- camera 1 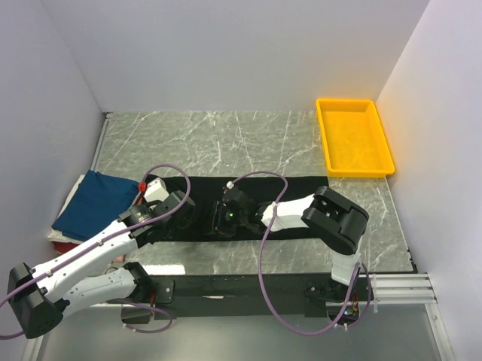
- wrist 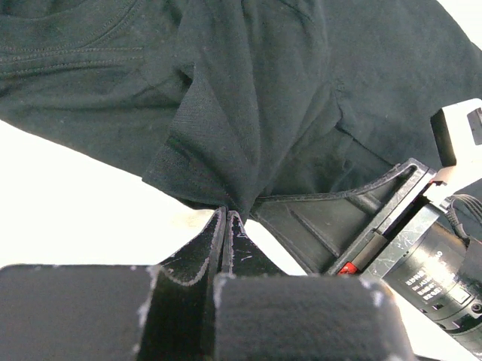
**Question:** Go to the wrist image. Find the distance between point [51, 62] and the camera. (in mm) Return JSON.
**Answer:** {"answer_mm": 191}

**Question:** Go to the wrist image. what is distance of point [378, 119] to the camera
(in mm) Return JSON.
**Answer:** {"answer_mm": 288}

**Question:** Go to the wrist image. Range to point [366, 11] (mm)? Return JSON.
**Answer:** {"answer_mm": 253}

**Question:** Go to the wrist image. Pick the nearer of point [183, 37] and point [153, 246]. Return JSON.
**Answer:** {"answer": "point [183, 37]"}

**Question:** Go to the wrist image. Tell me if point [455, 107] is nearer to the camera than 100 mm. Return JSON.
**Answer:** {"answer": false}

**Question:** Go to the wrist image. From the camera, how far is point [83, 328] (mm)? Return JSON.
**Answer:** {"answer_mm": 30}

